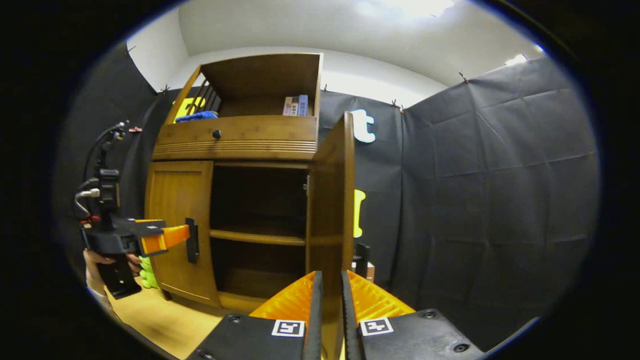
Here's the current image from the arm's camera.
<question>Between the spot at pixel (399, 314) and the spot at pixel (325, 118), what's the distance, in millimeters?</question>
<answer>1225 mm</answer>
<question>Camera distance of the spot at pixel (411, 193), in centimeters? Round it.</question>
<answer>104 cm</answer>
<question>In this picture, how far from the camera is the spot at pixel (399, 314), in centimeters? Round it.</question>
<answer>6 cm</answer>
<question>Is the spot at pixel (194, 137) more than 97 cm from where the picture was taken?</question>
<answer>no</answer>
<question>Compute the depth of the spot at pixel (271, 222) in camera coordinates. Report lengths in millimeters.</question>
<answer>734 mm</answer>
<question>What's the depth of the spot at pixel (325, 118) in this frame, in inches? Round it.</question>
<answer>46 in</answer>
